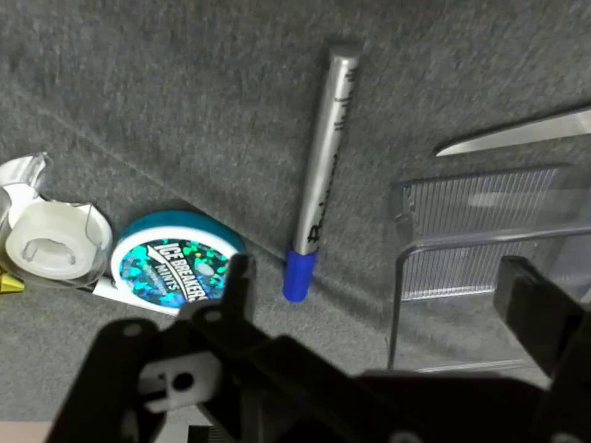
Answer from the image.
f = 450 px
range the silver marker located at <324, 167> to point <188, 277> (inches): 4.5
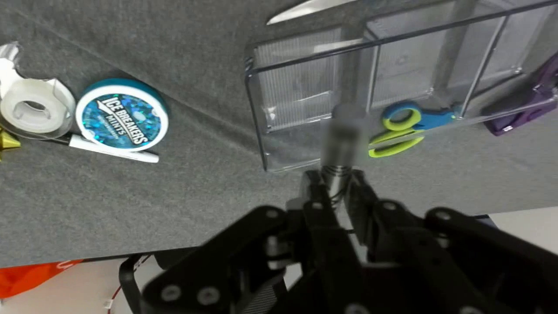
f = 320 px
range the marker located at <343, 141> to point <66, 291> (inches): 71.1
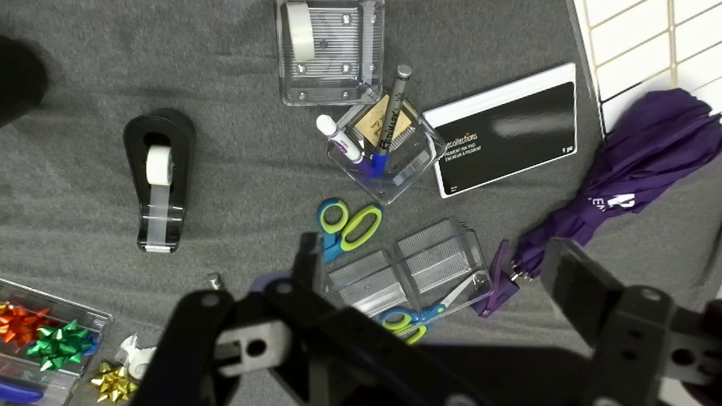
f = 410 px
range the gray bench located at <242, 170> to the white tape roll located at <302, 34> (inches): 7.1
